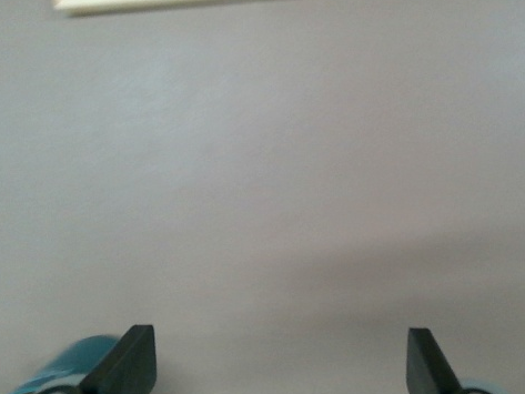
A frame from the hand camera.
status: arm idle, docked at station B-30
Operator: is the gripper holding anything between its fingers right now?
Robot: no, nothing between them
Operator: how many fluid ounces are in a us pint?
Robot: there are 16 us fluid ounces in a us pint.
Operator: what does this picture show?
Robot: a close view of a bare greyish surface with two black gripper fingers at the bottom, a bit of glossy blue near the left one and a pale edge at the top.
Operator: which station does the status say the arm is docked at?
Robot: it's docked at station B-30.
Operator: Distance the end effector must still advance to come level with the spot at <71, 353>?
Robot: 19.1 centimeters
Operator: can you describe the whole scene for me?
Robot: it's a mostly empty, plain greyish surface with some soft shadows and faint shiny patches. two dark gripper fingers poke in at the bottom, with something glossy and blue by the left one. a pale cream edge of something shows at the top left.
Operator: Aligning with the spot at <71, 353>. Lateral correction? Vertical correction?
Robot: 19.6 centimeters to the left, then 11.1 centimeters down
